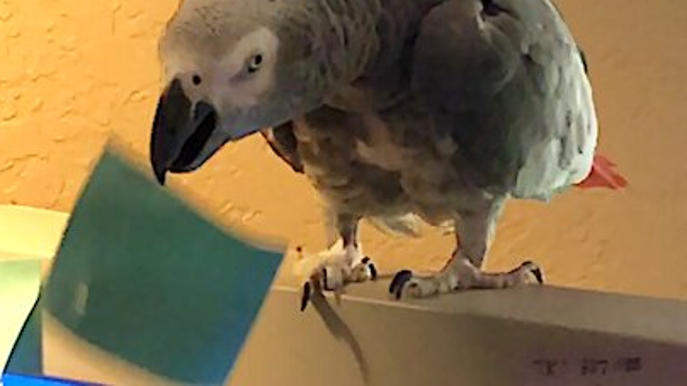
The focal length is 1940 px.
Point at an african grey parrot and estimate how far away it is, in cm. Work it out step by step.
Location: (385, 96)
Edges: (164, 34), (623, 181)
Size in pixels = sqrt((623 - 164)**2 + (181 - 34)**2) = 482 px
True size ~ 22.0 cm
Distance from the camera = focal length * true size / size in pixels = 1940 * 22.0 / 482 = 88.5 cm
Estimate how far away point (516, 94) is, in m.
0.901
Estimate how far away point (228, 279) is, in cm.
74.7
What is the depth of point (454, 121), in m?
0.894
